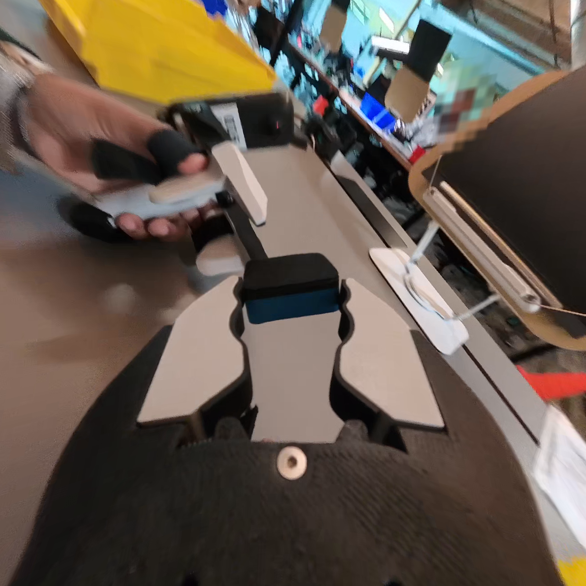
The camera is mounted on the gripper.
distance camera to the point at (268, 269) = 13 centimetres
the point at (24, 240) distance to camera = 17 centimetres
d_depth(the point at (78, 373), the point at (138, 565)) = 11 centimetres
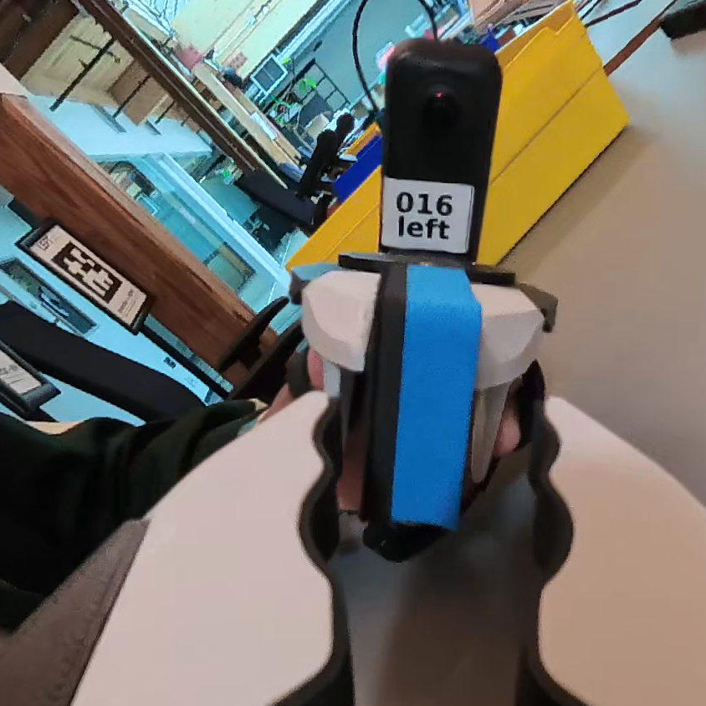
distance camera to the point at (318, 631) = 7 centimetres
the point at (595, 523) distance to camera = 9 centimetres
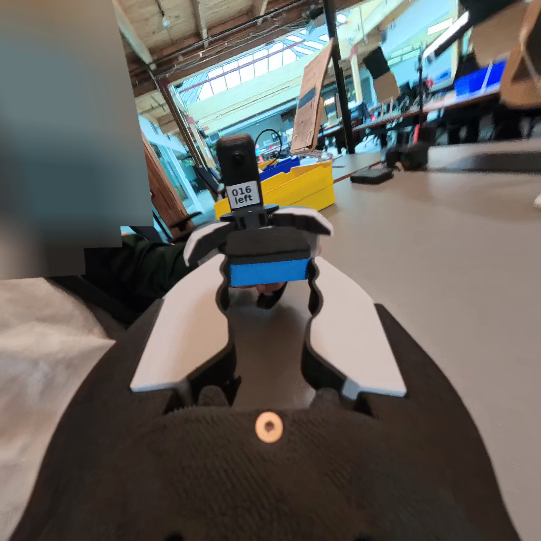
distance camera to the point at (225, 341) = 8 centimetres
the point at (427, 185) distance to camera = 48 centimetres
